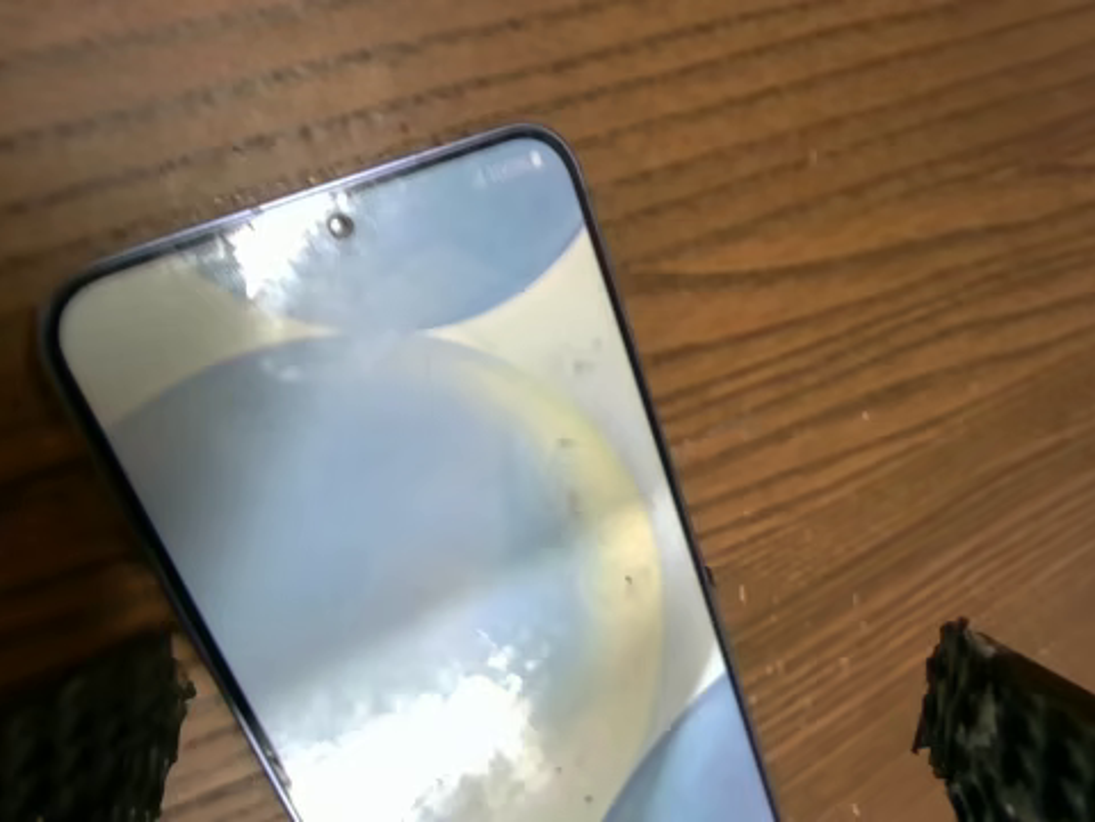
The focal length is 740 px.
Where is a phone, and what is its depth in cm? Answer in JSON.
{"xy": [345, 368], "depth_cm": 10.3}
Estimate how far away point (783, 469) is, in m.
0.150
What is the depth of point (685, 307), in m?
0.135
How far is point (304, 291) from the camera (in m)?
0.099
